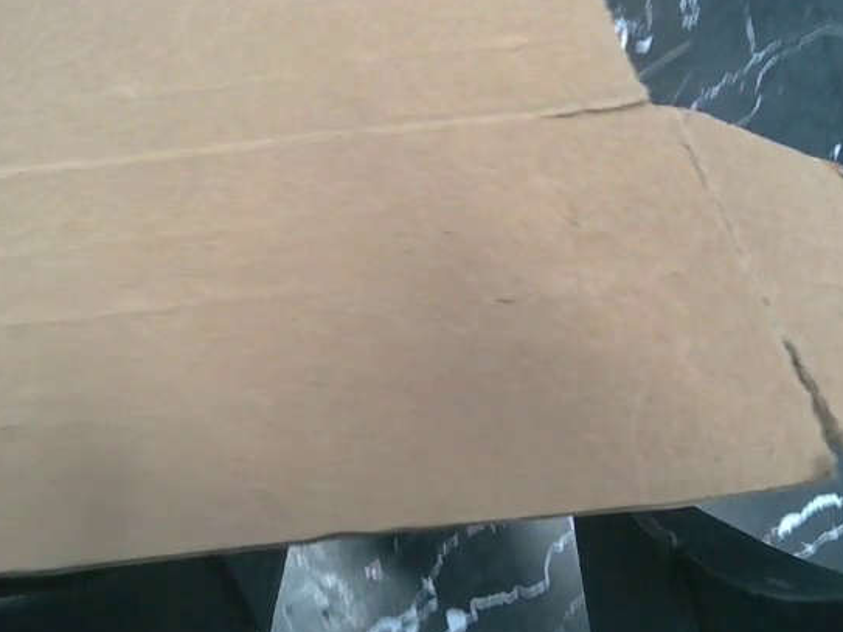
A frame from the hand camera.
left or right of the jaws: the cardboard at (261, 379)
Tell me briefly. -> Relative to my fingers, the cardboard at (261, 379) is on my left.
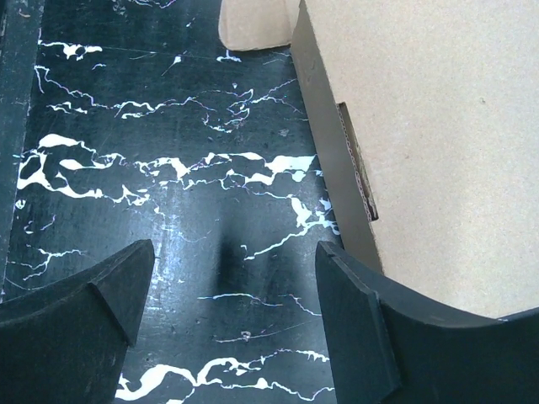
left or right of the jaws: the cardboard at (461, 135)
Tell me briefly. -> Relative to my fingers, the cardboard at (461, 135) is on my right.
